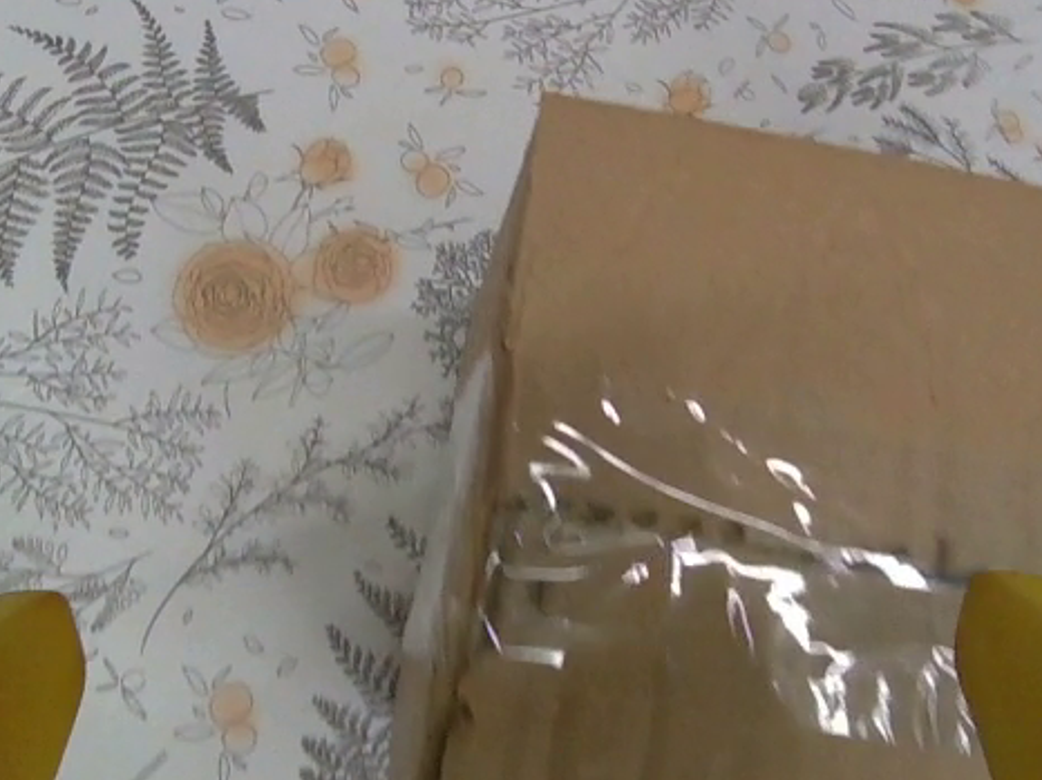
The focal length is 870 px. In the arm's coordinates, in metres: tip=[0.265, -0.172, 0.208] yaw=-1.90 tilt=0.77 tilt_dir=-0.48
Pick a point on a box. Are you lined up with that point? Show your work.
Box: at (808, 363)
Spot straight below the gripper: (481, 616)
Error right in the image ≈ 0.052 m
Error up in the image ≈ 0.036 m
Image right, in the arm's axes = (cos(yaw), sin(yaw)) = (cos(-1.90), sin(-1.90)) = (-0.323, -0.946)
Image up, in the arm's axes = (-sin(yaw), cos(yaw)) = (0.946, -0.323)
Move = error right × image right + error up × image up = 0.052 × (-0.323, -0.946) + 0.036 × (0.946, -0.323) = (0.017, -0.061) m
Target = tip + move = (0.265, -0.172) + (0.017, -0.061) = (0.282, -0.233) m
Distance to move = √(0.017² + (-0.061)²) = 0.063 m
Lined up (within 0.02 m)? 0.063 ≥ 0.02, so no
